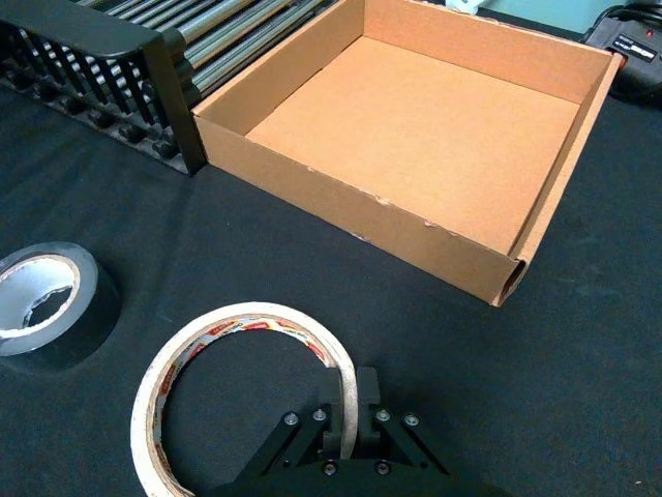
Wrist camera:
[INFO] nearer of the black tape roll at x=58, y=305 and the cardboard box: The black tape roll
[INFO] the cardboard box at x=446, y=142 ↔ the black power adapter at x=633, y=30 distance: 15.1 cm
